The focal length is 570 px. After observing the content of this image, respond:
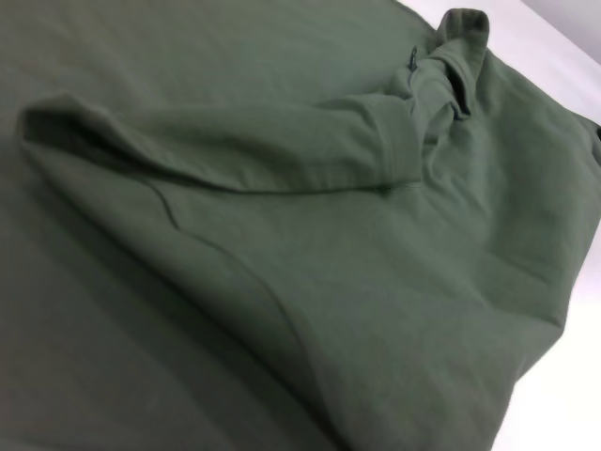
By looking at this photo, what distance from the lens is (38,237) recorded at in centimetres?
21.4

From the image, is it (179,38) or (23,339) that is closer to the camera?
(23,339)

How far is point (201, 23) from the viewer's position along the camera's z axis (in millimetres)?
357

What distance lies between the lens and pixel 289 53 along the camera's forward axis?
385 mm

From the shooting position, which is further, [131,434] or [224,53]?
[224,53]

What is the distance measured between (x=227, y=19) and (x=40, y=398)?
10.78 inches

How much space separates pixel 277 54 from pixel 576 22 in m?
0.626

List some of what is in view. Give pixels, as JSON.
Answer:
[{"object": "folded sleeve", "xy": [235, 141]}]

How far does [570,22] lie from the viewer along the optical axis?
82.0cm

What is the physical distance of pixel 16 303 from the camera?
195 millimetres

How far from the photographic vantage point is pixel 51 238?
217mm

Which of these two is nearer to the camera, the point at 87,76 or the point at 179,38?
the point at 87,76

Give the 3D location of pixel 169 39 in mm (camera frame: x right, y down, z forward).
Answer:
(-71, -109, 330)

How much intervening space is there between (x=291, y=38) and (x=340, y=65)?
0.039 m

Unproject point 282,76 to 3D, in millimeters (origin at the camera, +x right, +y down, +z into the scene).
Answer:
(-8, -97, 363)

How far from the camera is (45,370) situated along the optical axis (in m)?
0.187

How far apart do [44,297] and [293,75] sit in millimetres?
226

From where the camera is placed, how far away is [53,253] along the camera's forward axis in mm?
213
